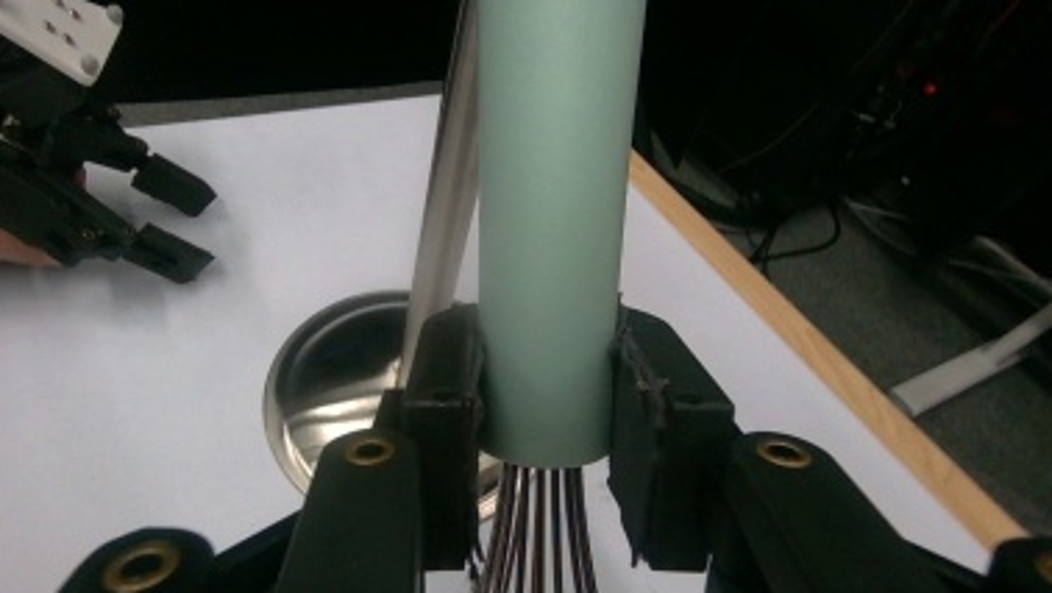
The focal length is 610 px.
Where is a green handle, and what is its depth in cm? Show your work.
Location: (555, 235)
Endpoints: (480, 232), (622, 232)
Span in the image = 622 - 480 = 142 px
Physical span ≈ 2.2 cm
Depth = focal length * physical span / span in the image = 610 * 2.2 / 142 = 9.5 cm
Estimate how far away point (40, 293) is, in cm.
31.6
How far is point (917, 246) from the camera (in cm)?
154.9
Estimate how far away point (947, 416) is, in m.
1.327
